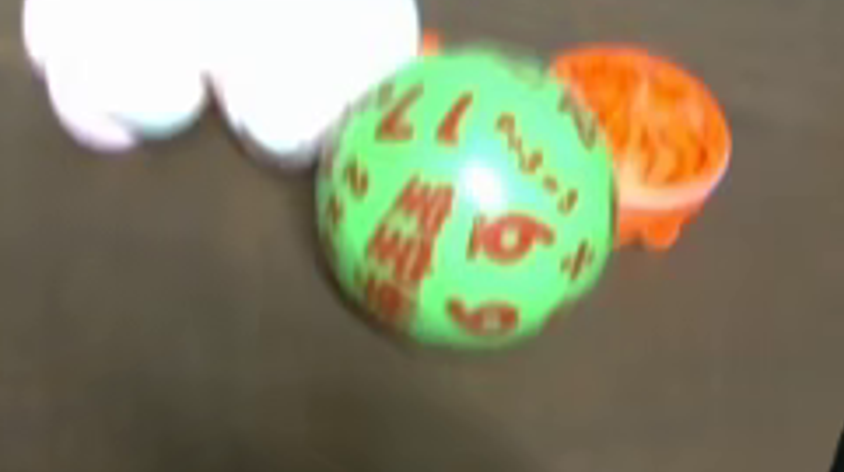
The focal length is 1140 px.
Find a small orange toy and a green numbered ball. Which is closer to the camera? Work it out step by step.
Small orange toy: pixel (656, 106), depth ≈ 28.9 cm
Green numbered ball: pixel (471, 162), depth ≈ 22.6 cm
Comparison: 22.6 < 28.9
Closer to the camera: green numbered ball
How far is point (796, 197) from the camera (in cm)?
30.7
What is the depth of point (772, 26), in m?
0.36
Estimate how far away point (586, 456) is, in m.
0.25
